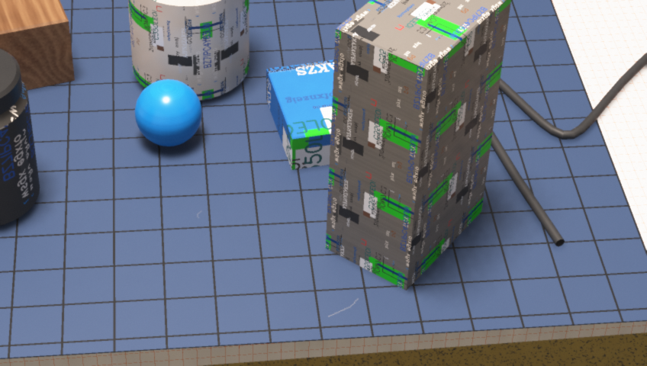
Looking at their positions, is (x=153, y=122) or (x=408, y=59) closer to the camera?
(x=408, y=59)

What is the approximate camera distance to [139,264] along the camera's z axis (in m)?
0.886

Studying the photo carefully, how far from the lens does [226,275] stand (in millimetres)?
881

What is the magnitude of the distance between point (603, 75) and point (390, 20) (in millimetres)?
290

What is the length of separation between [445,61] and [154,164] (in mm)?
249

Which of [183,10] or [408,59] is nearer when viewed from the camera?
[408,59]

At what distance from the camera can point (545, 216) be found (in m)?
0.919

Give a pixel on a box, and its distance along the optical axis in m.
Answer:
(411, 129), 0.798 m

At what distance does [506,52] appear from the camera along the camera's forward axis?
3.451ft

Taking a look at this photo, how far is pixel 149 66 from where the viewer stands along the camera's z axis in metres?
0.984

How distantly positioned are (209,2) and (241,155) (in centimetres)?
10.0

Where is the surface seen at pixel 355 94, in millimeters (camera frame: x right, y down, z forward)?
(17, -48, 809)

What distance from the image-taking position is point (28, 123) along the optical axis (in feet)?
2.883

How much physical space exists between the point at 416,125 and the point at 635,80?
0.296m

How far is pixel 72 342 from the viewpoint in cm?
83.8

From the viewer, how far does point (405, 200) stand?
83.2 centimetres

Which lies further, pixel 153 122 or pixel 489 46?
pixel 153 122

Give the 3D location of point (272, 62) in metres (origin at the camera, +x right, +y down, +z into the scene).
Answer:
(-0.035, -0.084, 1.036)
